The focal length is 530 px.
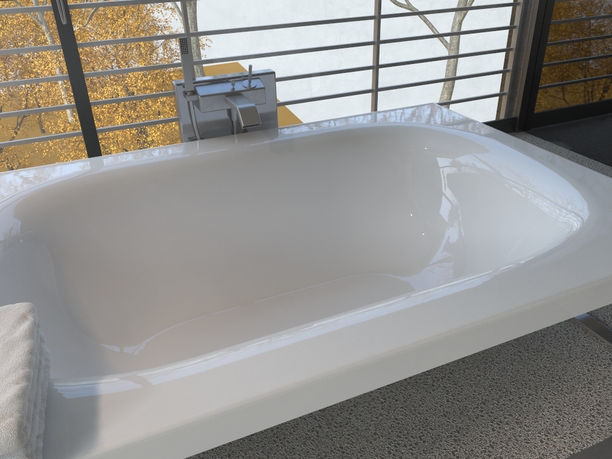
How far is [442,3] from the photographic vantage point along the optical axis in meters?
4.51

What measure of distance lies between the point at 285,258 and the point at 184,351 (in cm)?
52

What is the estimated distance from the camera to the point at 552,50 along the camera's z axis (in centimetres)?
315

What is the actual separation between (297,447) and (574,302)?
2.56 feet

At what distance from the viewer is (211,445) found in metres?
0.91

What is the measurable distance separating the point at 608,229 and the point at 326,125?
3.70 feet

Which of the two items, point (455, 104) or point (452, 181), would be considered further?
point (455, 104)

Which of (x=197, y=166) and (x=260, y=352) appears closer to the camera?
(x=260, y=352)

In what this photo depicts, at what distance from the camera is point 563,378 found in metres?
1.60

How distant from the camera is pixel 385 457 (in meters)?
1.37

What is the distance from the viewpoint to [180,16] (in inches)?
602

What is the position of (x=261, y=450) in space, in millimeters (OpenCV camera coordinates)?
(-118, 598, 1399)

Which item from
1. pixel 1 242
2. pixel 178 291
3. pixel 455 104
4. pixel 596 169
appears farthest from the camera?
pixel 455 104

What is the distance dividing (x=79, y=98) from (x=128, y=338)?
1189 mm

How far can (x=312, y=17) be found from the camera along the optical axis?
409 centimetres

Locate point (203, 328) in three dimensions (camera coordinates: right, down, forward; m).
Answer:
(-0.35, 0.35, 1.80)

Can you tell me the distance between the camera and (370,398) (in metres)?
1.55

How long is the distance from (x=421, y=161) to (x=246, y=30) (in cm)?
374

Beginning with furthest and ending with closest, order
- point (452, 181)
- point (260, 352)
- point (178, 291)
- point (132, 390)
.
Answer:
1. point (452, 181)
2. point (178, 291)
3. point (260, 352)
4. point (132, 390)

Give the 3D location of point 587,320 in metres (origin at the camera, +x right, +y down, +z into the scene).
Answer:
(0.95, 0.32, 1.80)

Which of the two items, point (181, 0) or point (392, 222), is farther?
point (181, 0)

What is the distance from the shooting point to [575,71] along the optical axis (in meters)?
3.04

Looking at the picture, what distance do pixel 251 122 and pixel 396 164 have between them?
619 mm
